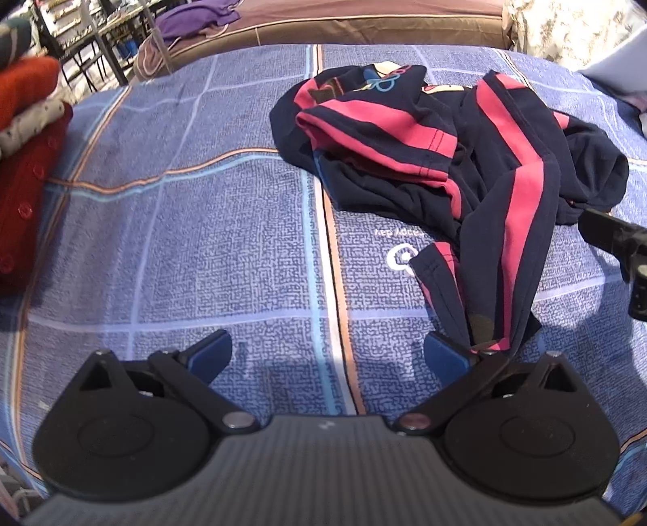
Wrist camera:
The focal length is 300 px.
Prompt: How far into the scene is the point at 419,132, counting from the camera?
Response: 205 millimetres

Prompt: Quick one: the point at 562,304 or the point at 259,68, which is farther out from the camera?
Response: the point at 259,68

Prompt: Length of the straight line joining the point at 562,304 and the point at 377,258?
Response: 159 millimetres

